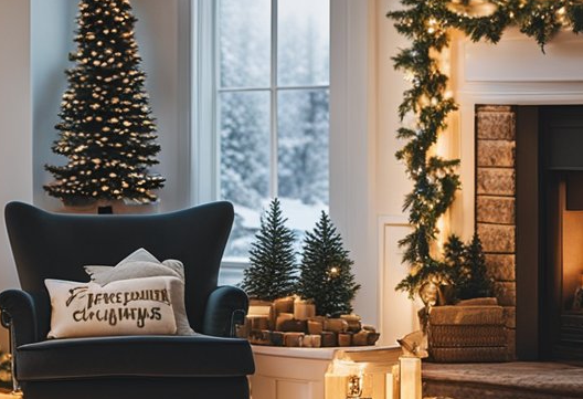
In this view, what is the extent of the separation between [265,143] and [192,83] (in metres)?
0.47

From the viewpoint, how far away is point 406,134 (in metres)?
5.82

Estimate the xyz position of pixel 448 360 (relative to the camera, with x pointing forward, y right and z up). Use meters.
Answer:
(5.72, 0.68, -0.70)

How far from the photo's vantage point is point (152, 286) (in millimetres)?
5249

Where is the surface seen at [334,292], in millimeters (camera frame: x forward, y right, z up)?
(5732, 184, -404)

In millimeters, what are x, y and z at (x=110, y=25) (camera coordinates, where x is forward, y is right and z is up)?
(6062, -847, 814)

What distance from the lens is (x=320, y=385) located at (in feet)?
17.6

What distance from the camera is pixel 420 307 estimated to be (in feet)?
19.6

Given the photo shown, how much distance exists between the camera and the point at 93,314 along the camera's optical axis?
515 cm

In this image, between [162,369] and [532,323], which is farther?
[532,323]

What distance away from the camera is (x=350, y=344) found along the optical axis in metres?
5.50

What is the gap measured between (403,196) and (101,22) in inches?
64.0

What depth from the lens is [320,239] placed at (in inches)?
229

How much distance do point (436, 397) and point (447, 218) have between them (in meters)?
0.86

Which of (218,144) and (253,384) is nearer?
(253,384)

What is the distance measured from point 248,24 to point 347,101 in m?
0.72

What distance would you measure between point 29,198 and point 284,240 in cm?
122

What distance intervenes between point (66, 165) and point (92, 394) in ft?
5.00

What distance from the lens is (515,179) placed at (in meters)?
5.90

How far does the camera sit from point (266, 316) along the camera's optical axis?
565 centimetres

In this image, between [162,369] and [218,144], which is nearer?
[162,369]
